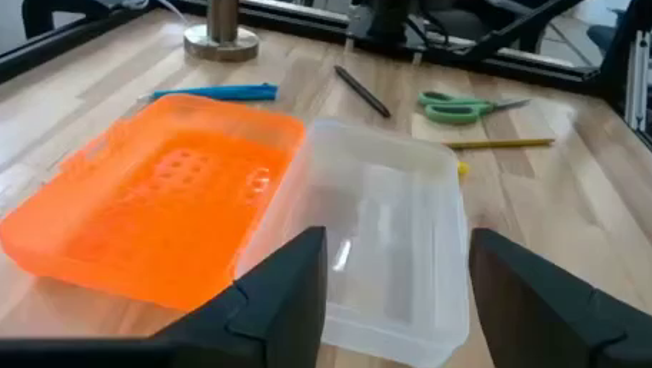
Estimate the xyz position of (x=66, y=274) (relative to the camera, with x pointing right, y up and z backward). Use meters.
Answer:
(-0.146, -0.051, -0.275)

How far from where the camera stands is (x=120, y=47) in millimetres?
593

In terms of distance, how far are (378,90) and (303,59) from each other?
12.8 cm

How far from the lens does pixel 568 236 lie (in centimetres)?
38.4

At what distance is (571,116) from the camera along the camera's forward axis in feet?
2.036

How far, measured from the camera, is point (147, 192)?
35.9 cm

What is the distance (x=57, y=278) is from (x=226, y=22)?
423 mm

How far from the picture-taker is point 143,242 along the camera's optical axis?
1.036 feet

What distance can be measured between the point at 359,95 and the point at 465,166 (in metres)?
0.185

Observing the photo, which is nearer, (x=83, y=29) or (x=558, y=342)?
(x=558, y=342)

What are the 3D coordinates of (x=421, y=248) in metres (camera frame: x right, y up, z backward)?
(0.073, -0.049, -0.350)

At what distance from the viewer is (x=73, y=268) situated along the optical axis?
272 millimetres

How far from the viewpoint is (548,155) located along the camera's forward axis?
0.508m

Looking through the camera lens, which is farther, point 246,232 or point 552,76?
point 552,76

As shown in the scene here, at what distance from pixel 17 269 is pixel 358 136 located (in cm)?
26.8

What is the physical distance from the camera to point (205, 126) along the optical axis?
0.446 metres

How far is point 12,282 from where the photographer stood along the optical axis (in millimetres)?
281

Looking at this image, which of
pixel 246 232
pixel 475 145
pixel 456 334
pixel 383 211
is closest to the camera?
pixel 456 334

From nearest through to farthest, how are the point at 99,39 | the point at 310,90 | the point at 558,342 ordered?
the point at 558,342 → the point at 310,90 → the point at 99,39

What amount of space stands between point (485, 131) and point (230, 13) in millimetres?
356

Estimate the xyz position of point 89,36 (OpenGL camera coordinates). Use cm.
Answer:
(-29.6, 18.6, -60.0)

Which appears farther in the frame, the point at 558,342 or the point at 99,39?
the point at 99,39

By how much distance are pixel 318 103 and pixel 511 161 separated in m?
0.226
